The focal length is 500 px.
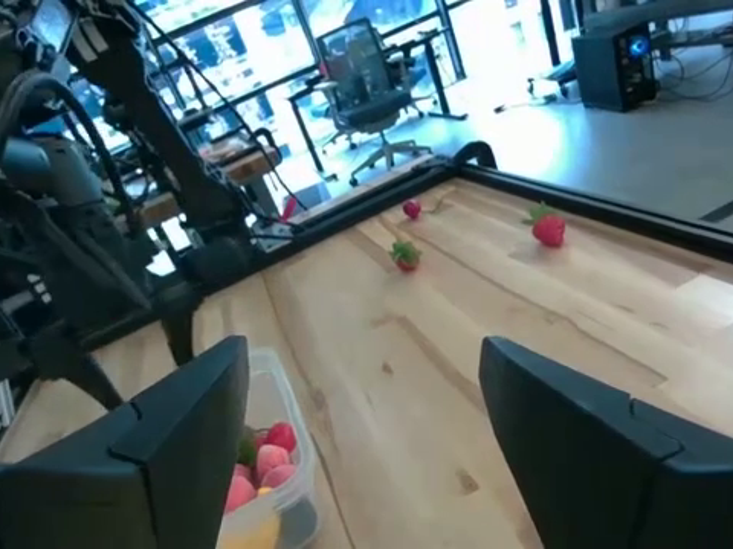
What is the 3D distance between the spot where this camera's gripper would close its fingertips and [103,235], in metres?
0.261

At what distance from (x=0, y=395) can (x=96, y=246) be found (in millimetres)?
510

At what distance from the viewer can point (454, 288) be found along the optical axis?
0.525 meters

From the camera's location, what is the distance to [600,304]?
1.394 feet

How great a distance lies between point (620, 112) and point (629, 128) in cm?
36.6

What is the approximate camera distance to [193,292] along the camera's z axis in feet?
1.121

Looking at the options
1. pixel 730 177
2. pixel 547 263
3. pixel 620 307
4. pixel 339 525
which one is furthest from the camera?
pixel 730 177

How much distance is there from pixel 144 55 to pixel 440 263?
408mm

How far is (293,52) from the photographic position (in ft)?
10.903

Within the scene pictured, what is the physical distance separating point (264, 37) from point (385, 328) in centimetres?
326.3

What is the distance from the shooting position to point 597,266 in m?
0.472

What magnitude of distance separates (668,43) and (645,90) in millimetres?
381

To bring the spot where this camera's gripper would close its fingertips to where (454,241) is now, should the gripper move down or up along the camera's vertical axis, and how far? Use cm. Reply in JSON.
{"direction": "up", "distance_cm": 6.0}

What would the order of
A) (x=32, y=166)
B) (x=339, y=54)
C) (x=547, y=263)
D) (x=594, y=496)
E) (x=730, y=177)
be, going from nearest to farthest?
1. (x=594, y=496)
2. (x=32, y=166)
3. (x=547, y=263)
4. (x=730, y=177)
5. (x=339, y=54)

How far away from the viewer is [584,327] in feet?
1.339

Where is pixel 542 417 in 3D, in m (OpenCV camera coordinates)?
(0.029, 0.024, 0.085)

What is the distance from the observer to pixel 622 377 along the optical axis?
0.351m

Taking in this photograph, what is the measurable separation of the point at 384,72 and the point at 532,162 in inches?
46.85

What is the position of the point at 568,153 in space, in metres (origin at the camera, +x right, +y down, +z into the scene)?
(1.162, -0.701, 2.935)

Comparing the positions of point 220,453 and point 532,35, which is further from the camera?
point 532,35

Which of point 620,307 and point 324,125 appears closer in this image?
point 620,307

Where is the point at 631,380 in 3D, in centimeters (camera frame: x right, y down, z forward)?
(17.9, 7.2, 34.6)

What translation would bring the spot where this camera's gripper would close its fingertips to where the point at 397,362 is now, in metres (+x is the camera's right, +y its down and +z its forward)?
(0.024, 0.061, 0.342)

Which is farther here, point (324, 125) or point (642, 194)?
point (324, 125)

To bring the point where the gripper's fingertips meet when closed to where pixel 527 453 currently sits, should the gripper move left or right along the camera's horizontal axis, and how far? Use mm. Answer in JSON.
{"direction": "right", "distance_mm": 26}

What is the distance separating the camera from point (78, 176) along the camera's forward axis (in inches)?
11.97

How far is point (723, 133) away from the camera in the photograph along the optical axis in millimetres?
2466
